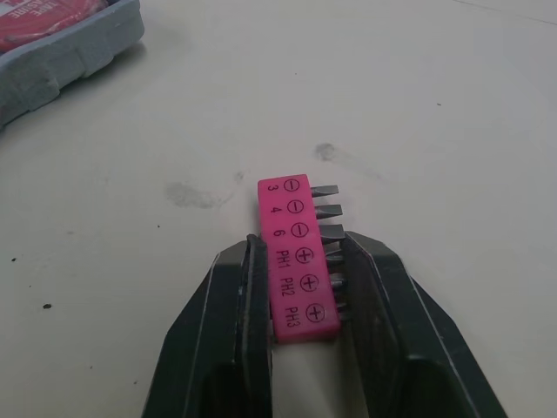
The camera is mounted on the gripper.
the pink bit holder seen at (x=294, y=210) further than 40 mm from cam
Yes
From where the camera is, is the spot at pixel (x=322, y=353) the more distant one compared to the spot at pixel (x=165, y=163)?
No
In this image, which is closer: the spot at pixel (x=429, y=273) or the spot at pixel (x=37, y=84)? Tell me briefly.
Going with the spot at pixel (x=429, y=273).
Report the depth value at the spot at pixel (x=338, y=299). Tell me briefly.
It's roughly 92 mm from the lens.
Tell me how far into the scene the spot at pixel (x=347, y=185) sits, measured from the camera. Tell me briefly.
Estimated at 116 mm.
